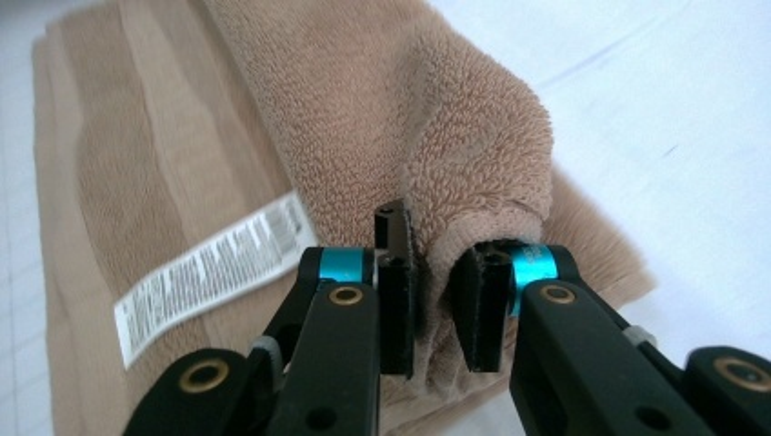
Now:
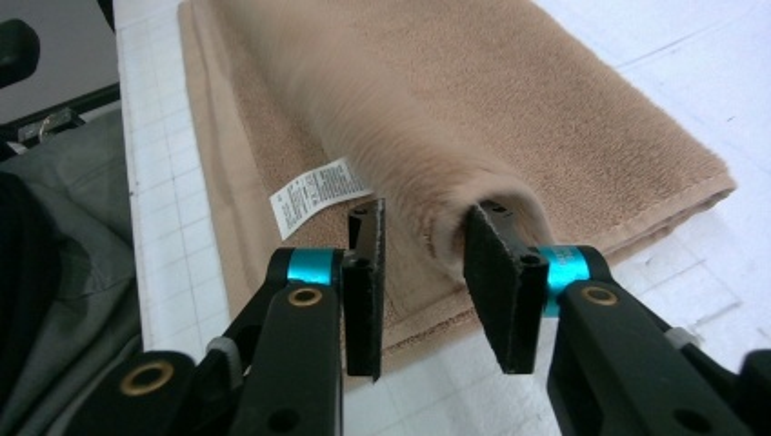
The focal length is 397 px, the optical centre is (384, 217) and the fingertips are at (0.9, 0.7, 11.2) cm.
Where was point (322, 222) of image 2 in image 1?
[167, 348]
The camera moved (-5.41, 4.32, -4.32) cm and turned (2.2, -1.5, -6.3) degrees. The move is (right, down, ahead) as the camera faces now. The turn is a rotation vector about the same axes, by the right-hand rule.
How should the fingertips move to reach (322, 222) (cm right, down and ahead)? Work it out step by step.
In image 1: (167, 348)
Lens distortion: small
With the camera's turn undone = (167, 348) rotated by (-2.2, 1.5, 6.3) degrees = (164, 339)
Shift in x = 164 - 322 = -158 px
Pixels from centre = 164 - 384 = -220 px
Depth = (focal length * move right - pixels from centre * move ahead) / shift = (397 * (-5.41) - (-220) * (-4.32)) / (-158) = (-2147.77 - 950.4) / (-158) = -3098.17 / (-158) = 19.6 cm
Right of the camera = (x - centre x) * depth / focal length = (322 - 384) * 19.6 / 397 = -3.1 cm
Down from the camera = (y - centre y) * depth / focal length = (222 - 217) * 19.6 / 397 = 0.2 cm
Offset = (right, down, depth) - fingertips = (-3.1, 0.2, 19.6) - (0.9, 0.7, 11.2) = (-4.0, -0.5, 8.4) cm
Would closing now pinch that exact spot? no
